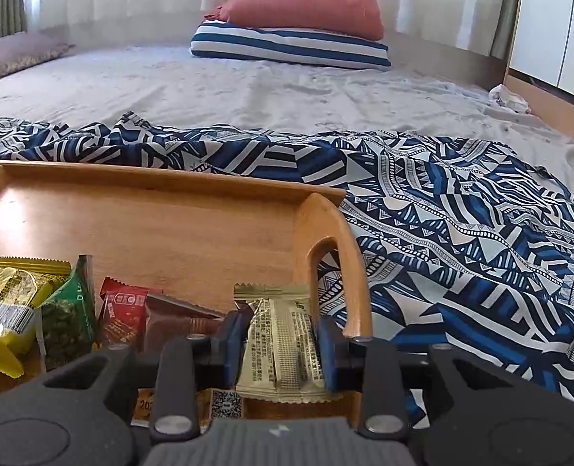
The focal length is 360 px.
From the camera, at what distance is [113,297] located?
0.171 metres

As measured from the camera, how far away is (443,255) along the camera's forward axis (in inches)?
10.84

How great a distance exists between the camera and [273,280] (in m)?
0.235

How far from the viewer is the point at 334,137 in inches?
18.09

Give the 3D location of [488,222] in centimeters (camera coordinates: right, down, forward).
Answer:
(20.1, -1.0, 32.1)

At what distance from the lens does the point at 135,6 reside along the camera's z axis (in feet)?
4.052

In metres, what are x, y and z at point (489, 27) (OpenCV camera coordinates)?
(0.921, -0.928, 1.252)

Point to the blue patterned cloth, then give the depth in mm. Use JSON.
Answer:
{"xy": [502, 241], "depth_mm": 294}

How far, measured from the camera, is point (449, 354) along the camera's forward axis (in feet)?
0.265

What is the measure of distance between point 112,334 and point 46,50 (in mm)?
1554

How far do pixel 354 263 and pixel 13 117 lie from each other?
0.666m

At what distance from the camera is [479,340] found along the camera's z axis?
20.5 cm

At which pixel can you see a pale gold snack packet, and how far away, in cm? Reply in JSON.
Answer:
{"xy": [279, 341], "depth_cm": 13.6}

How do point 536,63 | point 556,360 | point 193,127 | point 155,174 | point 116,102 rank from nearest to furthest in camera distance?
point 556,360 → point 155,174 → point 193,127 → point 116,102 → point 536,63

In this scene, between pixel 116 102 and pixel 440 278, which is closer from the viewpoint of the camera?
pixel 440 278

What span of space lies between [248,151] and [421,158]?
0.760ft

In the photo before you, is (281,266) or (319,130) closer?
(281,266)

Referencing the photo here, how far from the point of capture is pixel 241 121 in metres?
0.491

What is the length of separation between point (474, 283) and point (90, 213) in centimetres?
30.3
